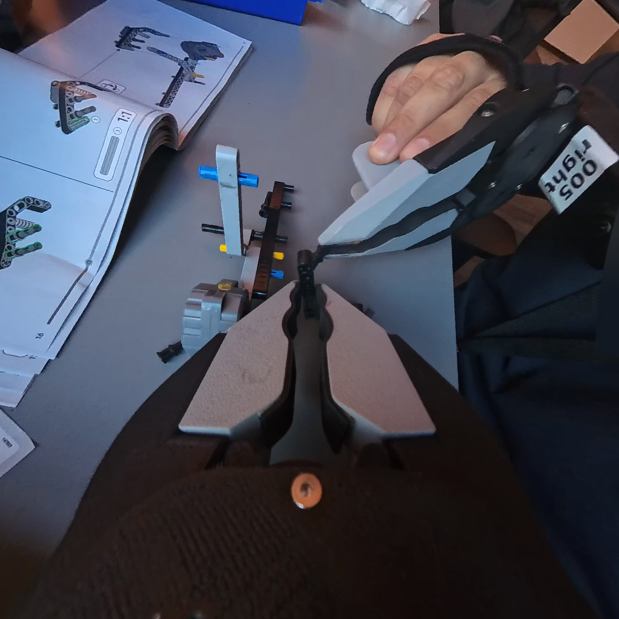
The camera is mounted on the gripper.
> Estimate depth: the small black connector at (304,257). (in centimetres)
About 12.2 centimetres.
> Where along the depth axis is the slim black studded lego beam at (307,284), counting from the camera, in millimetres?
That's 134 millimetres.
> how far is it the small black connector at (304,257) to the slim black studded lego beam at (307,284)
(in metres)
roughly 0.017 metres
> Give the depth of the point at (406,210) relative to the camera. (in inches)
Its depth is about 5.7 inches.
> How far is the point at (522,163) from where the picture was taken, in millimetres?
Maybe 157 millimetres.
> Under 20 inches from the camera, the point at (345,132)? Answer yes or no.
Yes
